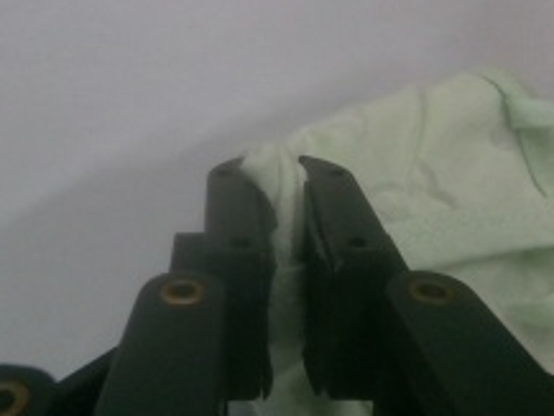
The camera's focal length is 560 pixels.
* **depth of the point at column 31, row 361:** 10cm
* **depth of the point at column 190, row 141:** 14cm
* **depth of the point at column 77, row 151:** 12cm
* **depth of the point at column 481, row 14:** 22cm
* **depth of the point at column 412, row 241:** 12cm
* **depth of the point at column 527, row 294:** 12cm
